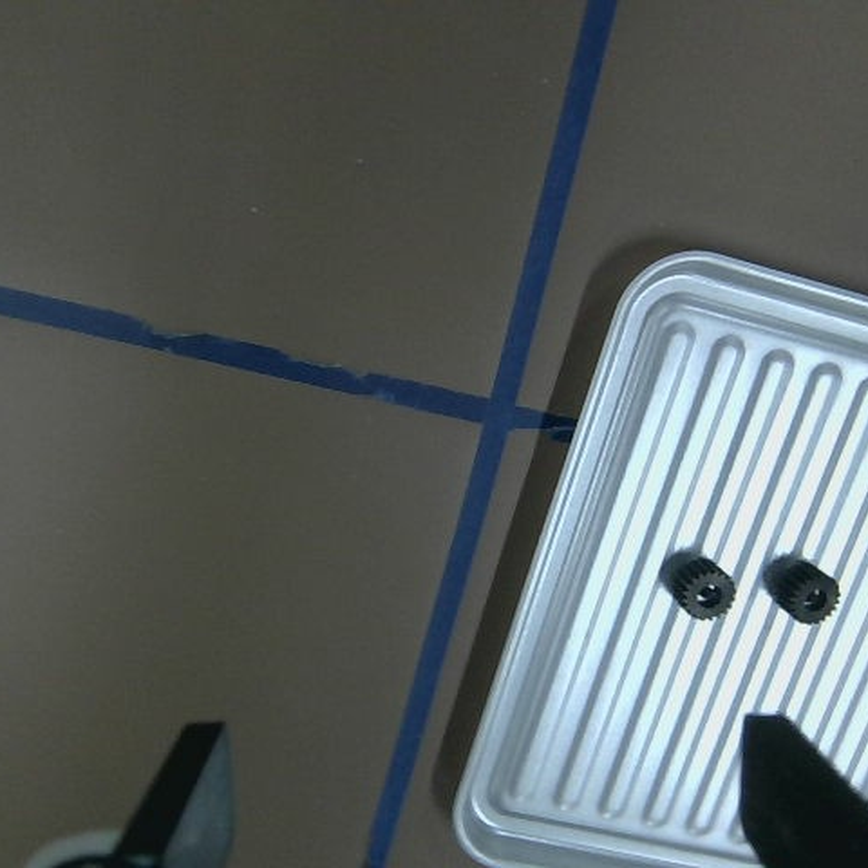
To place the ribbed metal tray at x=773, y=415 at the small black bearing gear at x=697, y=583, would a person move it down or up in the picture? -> down
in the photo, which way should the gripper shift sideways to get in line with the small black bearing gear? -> right
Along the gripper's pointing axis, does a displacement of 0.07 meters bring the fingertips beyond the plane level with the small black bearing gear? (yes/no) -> No.
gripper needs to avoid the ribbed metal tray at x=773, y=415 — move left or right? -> left
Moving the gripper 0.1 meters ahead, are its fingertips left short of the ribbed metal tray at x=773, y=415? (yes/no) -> Yes.
